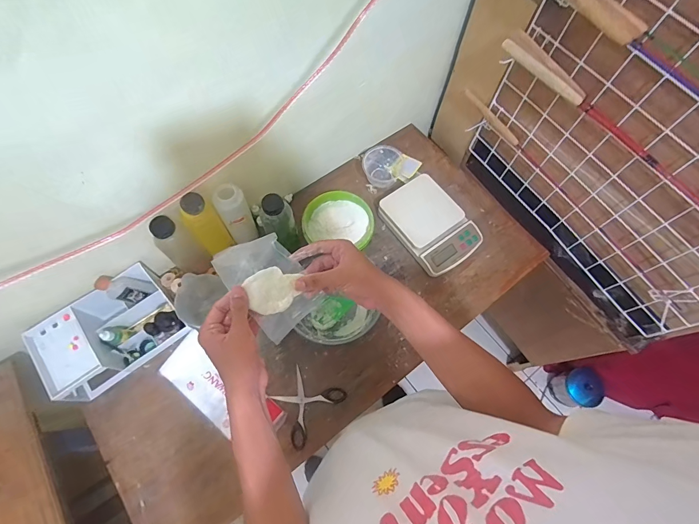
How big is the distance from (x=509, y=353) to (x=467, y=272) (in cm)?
81.9

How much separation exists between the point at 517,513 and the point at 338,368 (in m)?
0.514

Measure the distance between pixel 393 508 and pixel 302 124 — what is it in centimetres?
69.7

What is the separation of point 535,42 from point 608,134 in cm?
21.3

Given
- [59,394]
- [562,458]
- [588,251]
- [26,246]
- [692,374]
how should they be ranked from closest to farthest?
[562,458] → [26,246] → [59,394] → [588,251] → [692,374]

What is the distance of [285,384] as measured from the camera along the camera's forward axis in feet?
2.354

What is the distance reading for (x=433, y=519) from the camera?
270 mm

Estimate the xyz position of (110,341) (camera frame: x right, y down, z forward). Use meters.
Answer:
(-0.453, 0.151, 0.675)

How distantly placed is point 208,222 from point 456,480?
2.044ft

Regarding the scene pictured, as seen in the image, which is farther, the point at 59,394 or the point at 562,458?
the point at 59,394

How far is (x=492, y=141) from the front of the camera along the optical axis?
88.1 cm

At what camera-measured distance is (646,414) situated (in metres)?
1.394

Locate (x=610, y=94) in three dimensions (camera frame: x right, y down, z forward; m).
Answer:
(0.443, -0.284, 0.604)

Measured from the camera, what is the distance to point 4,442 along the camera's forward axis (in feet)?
1.973

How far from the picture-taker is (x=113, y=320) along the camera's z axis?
71.4 centimetres

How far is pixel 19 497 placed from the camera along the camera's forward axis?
1.856 ft

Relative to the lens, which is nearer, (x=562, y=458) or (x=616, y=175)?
(x=562, y=458)

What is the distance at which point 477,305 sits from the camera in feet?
2.616

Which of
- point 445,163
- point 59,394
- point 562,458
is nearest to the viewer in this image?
point 562,458

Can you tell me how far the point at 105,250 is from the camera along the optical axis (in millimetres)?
684

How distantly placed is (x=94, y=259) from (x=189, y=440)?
0.385 meters

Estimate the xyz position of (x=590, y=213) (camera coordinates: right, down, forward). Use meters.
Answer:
(0.506, -0.101, 0.747)

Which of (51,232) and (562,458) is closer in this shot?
(562,458)
